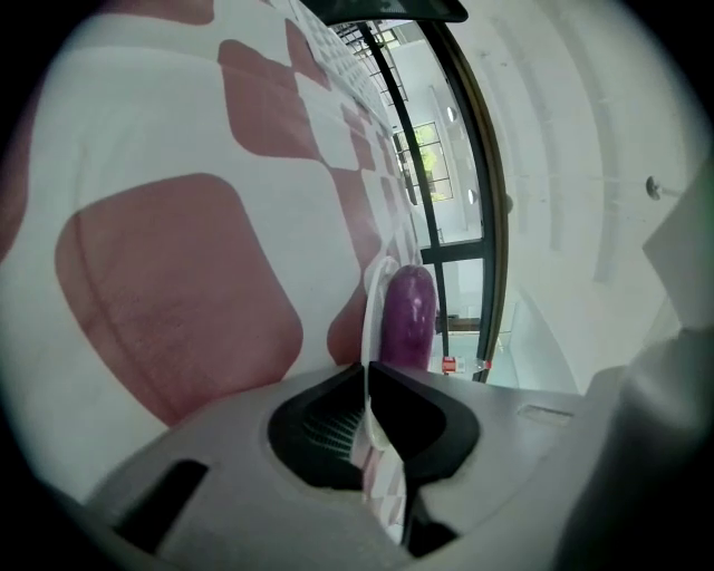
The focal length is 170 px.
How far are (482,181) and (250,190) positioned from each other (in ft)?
1.902

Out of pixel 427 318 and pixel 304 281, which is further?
pixel 427 318

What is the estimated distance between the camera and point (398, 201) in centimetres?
29.1

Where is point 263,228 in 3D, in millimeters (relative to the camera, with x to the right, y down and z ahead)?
(-41, -24, 64)

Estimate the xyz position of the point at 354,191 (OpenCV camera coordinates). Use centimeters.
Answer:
(-0.5, -8.3, 13.9)

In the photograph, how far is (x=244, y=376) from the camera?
0.164 ft

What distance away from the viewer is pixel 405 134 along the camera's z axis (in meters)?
0.399

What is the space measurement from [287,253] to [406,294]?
0.324 feet

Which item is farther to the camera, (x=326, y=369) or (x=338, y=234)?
(x=338, y=234)

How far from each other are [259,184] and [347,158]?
0.106 metres

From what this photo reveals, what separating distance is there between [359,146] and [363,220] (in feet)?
0.324

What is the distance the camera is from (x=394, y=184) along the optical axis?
0.275 m

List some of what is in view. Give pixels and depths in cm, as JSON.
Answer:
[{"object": "eggplant", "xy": [406, 318], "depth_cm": 13.4}]

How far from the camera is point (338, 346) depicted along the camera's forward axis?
0.332 feet

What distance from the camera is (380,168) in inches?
8.55

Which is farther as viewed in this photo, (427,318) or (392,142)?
(392,142)

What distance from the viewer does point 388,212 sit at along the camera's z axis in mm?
225

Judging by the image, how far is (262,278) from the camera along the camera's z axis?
62mm
